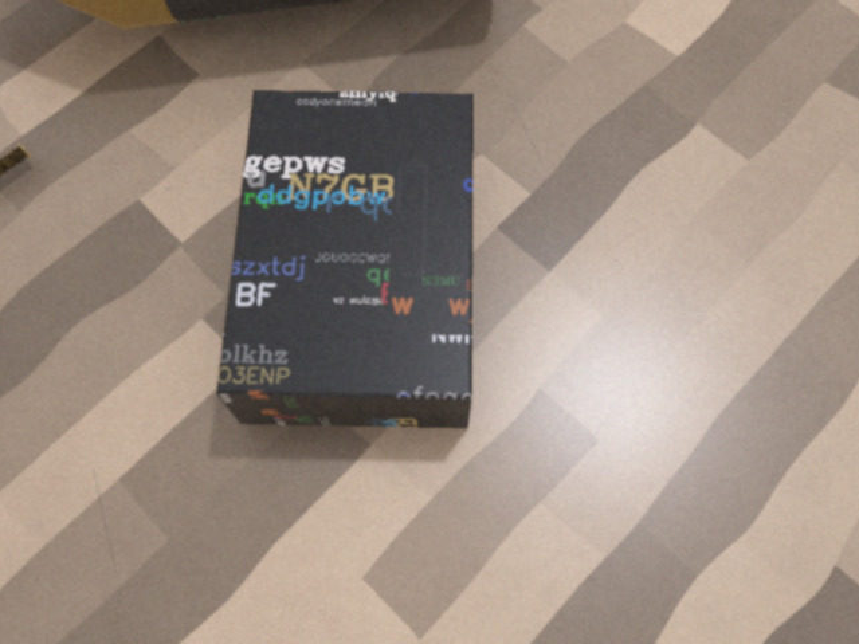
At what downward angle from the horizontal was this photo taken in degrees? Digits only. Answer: 68
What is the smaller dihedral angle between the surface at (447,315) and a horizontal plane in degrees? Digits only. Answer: 0
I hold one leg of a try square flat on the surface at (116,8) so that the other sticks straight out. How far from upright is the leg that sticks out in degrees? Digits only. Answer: 81
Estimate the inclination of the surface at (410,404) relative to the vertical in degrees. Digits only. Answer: 0
